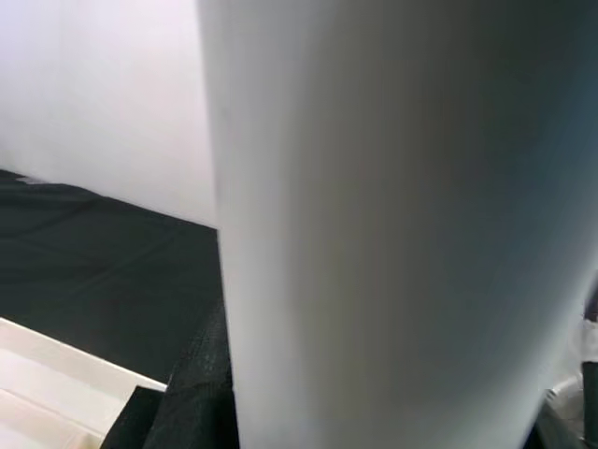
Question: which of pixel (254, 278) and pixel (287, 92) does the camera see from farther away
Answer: pixel (287, 92)

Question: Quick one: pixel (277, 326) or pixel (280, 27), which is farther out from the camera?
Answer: pixel (280, 27)

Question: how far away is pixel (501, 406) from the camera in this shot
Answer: 0.06 meters

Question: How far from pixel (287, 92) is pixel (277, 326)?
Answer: 0.06 meters

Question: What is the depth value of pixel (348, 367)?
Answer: 0.05 meters

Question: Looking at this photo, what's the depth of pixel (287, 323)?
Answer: 0.06 meters

